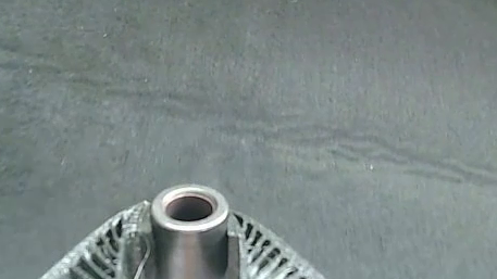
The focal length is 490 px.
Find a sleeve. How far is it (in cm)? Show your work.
Location: (188, 260)
Edge pixels: (153, 261), (227, 261)
Size in pixels = 227 - 153 = 74 px
Real size ≈ 1.9 cm
Depth = focal length × real size / size in pixels = 490 × 1.9 / 74 = 12.6 cm
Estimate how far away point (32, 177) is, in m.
0.22
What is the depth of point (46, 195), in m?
0.22
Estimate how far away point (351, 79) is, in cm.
31.2
